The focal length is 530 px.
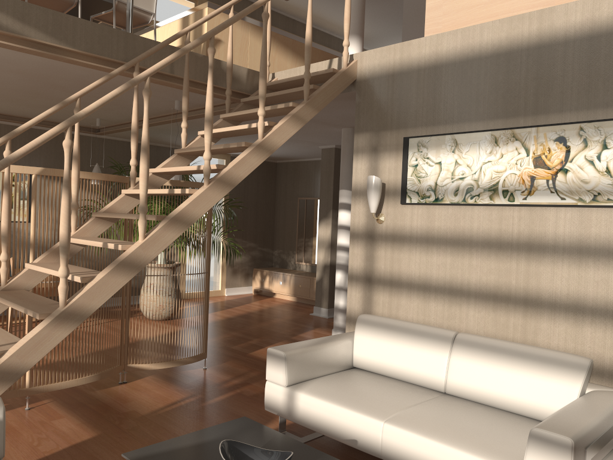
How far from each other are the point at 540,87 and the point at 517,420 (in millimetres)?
1934

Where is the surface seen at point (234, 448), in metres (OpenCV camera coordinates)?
(-0.31, 0.93, 2.26)

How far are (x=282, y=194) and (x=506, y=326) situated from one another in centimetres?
666

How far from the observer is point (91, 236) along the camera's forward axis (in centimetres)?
365

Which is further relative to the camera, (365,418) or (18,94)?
(18,94)

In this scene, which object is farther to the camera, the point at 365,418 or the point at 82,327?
the point at 82,327

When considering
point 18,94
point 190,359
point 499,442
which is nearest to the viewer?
point 499,442

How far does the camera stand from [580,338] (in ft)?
9.97

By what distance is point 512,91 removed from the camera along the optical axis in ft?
10.9

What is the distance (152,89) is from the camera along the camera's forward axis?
189 inches

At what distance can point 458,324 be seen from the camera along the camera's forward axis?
3571 mm

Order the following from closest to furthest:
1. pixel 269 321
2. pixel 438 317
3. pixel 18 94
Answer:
pixel 438 317 < pixel 18 94 < pixel 269 321

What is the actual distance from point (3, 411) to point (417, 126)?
3.01 metres

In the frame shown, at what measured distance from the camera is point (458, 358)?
305cm

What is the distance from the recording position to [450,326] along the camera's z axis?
3611 millimetres

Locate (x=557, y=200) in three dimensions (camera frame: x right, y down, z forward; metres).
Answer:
(1.48, -0.17, 3.13)

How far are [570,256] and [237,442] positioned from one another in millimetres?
2137

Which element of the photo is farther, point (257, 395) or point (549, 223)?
point (257, 395)

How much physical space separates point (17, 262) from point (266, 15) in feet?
7.62

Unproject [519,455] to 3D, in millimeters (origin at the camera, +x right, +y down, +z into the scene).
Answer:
(919, 974, 2294)

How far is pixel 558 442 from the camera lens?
206 centimetres

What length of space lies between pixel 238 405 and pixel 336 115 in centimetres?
290

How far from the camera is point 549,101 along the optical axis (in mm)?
3175
